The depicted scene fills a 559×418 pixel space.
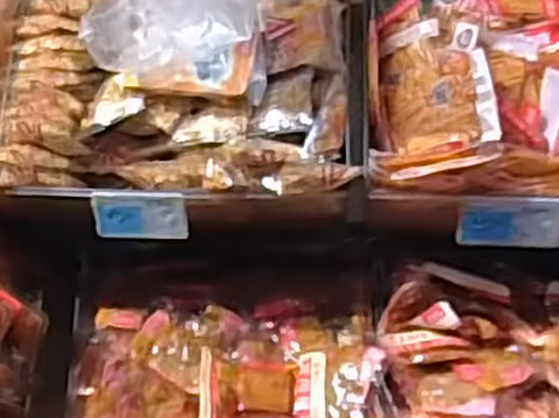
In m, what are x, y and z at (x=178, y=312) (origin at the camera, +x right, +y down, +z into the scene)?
(-0.100, 0.101, 0.837)

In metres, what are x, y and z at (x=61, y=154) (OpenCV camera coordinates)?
(-0.185, -0.046, 0.707)

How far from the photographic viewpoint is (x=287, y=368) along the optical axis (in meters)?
0.813

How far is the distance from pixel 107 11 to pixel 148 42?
1.88 inches

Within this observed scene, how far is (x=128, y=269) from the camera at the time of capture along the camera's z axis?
0.870 metres

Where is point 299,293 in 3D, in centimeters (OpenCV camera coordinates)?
(2.0, 9.0, 91.7)

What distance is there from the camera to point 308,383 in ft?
2.610

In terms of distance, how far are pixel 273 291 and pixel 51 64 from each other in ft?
1.131

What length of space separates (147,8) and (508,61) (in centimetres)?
30.6

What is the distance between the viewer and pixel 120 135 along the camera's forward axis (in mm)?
755

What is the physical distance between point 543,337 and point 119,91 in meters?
0.444

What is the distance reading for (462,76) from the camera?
709 mm

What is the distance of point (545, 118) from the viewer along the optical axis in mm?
718

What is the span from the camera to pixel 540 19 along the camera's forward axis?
0.743m

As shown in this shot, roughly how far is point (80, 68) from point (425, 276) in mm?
380

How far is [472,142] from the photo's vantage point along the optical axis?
697mm

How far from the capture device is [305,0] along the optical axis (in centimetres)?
74.5
